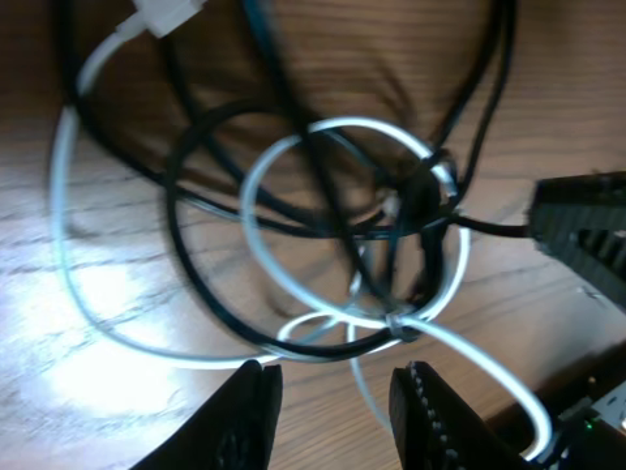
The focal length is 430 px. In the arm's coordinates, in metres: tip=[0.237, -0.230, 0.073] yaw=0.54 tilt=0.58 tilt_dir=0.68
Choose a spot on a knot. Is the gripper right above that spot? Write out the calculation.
Knot: at (406, 320)
Spot straight below the gripper: (214, 256)
Offset right in the picture ≈ 0.080 m
Offset up in the picture ≈ -0.045 m
Picture right, in the arm's axes = (cos(yaw), sin(yaw)) = (cos(0.54), sin(0.54)) = (0.858, 0.514)
Picture up, in the arm's axes = (-sin(yaw), cos(yaw)) = (-0.514, 0.858)
Move = offset right × picture right + offset up × picture up = 0.080 × (0.858, 0.514) + (-0.045) × (-0.514, 0.858) = (0.092, 0.003) m
New position = tip + move = (0.237, -0.230) + (0.092, 0.003) = (0.329, -0.227) m
Distance to move = √(0.092² + 0.003²) = 0.092 m
Lined up (within 0.02 m)? 0.092 ≥ 0.02, so no
